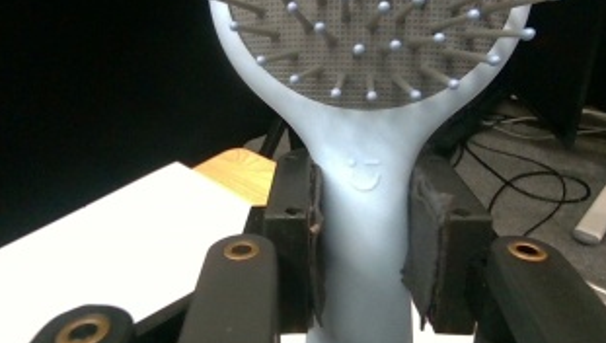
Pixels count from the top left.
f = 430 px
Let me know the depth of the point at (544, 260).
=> 0.065 meters
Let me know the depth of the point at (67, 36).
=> 0.706 meters
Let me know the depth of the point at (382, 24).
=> 0.078 meters
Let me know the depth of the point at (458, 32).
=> 0.077 meters
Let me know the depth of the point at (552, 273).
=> 0.061 meters
